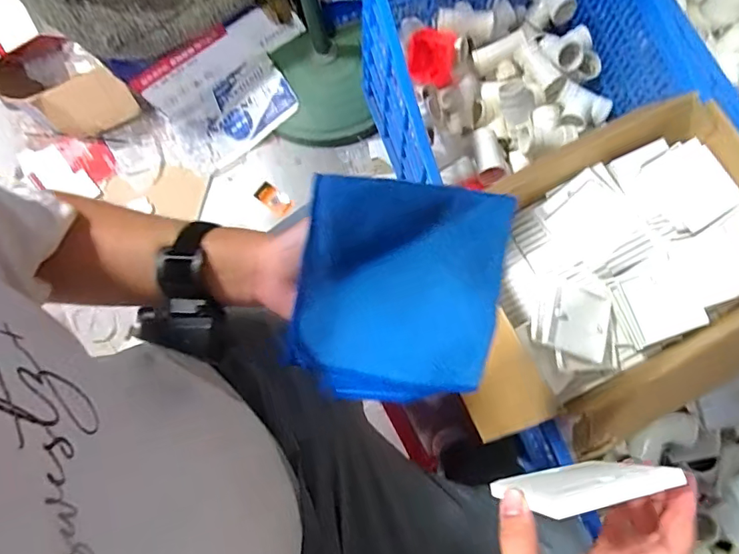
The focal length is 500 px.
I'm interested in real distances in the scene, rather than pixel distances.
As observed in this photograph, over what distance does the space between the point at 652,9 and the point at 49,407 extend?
1.129m

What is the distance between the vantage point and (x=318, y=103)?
1253 millimetres

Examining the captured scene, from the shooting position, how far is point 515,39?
1.024 meters

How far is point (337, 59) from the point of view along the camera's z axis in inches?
48.63

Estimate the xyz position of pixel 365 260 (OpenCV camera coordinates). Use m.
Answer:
(-0.002, -0.012, 0.366)

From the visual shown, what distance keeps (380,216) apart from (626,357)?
429 millimetres

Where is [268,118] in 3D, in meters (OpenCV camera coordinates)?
(-0.246, -0.392, 1.263)

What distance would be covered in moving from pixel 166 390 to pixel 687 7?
1.099 meters

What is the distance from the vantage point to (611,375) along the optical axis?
0.598m

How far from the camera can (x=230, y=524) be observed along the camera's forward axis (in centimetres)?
38.0

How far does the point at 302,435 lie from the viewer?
52.8cm

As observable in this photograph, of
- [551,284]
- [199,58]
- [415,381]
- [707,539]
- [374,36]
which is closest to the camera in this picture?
[415,381]

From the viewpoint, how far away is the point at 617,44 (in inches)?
38.51

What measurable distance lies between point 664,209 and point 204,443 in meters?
0.605

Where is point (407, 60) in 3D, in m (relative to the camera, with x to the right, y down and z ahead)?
(0.081, -0.442, 1.026)

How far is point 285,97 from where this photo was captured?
1.251 meters

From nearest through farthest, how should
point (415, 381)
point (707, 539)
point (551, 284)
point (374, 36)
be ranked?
point (415, 381)
point (551, 284)
point (707, 539)
point (374, 36)

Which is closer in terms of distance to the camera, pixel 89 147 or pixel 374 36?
pixel 374 36

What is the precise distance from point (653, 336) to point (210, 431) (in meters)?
0.501

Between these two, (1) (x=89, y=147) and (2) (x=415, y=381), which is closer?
(2) (x=415, y=381)

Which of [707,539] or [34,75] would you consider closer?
[707,539]

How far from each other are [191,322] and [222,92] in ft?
3.364

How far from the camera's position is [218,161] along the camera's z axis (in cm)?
124.7
